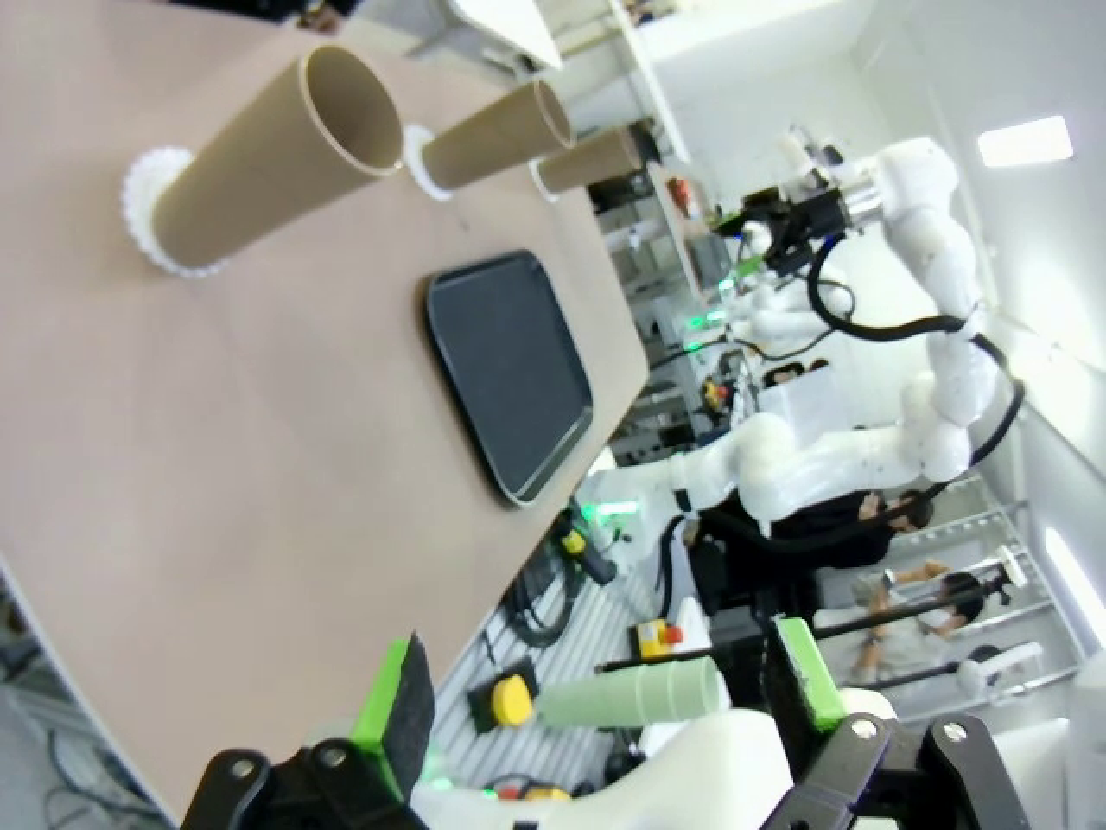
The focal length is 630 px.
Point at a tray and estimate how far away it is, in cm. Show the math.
Location: (510, 370)
Edge pixels: (471, 265), (554, 471)
Size in pixels = sqrt((554 - 471)^2 + (471 - 265)^2) = 222 px
Physical size ≈ 26.1 cm
Depth = focal length * physical size / size in pixels = 630 * 26.1 / 222 = 74.1 cm
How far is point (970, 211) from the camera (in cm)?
335.7
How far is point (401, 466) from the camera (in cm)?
51.5
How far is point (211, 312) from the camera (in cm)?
36.8
